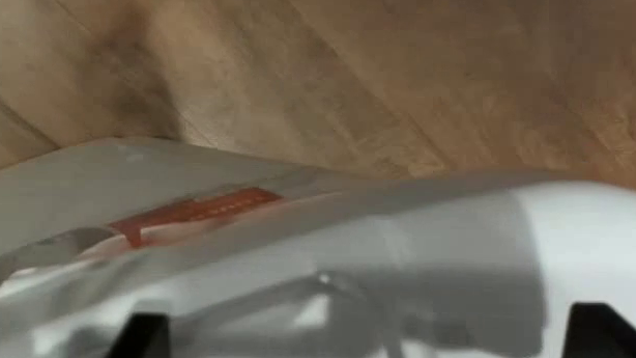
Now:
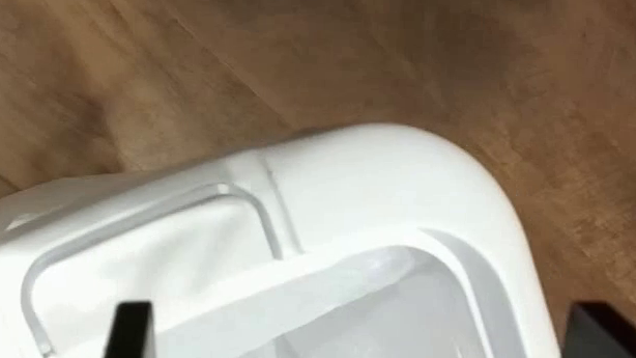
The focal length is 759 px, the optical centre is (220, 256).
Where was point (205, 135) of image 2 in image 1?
[277, 101]
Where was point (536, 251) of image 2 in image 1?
out of view
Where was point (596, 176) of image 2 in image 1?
out of view
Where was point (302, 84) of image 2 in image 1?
[394, 47]
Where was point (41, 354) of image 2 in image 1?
out of view
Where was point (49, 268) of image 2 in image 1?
out of view
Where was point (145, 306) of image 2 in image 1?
on the gripper
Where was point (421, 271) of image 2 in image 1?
out of view
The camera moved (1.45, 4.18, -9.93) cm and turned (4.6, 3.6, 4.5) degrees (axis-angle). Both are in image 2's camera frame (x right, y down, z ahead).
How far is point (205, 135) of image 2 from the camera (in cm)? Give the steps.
Match in image 1: (277, 101)
Lens distortion: small
Corrected for the turn = (277, 101) rotated by (-4.6, -3.6, -4.5) degrees = (219, 162)
Disparity in y = 162 - 135 = 27 px
Pixels from centre = 162 - 256 = -94 px
Depth = (focal length * move down - pixels from centre * move ahead) / disparity = (759 * 4.18 - (-94) * (-9.93)) / 27 = (3172.62 - 933.42) / 27 = 2239.2 / 27 = 82.9 cm
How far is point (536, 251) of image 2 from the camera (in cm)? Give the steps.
Match in image 1: out of view, so can't triangulate
Depth ~ 102.6 cm
